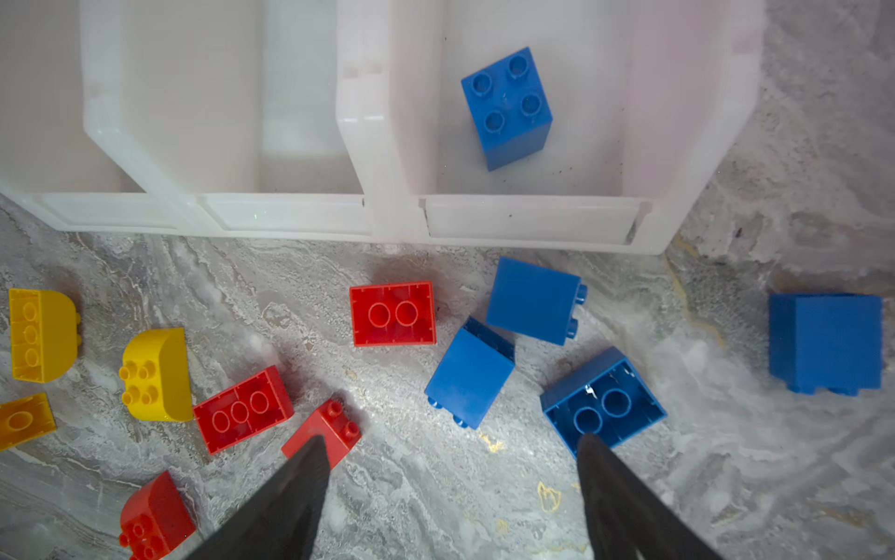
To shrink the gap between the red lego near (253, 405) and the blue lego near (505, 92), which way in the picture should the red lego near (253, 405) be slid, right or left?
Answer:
right
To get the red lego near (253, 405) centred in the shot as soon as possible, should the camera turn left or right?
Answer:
left
